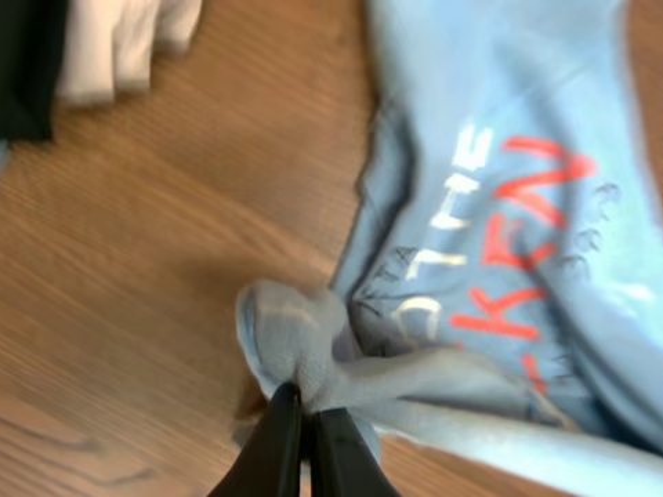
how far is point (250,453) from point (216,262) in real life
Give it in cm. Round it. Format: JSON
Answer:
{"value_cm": 21}
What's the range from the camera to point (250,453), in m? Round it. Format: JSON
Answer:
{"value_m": 0.06}
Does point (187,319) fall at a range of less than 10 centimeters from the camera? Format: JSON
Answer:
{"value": false}
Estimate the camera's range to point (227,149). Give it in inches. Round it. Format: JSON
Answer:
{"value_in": 10}
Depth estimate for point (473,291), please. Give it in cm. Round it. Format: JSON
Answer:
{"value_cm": 27}
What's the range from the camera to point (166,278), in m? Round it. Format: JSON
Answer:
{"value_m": 0.26}
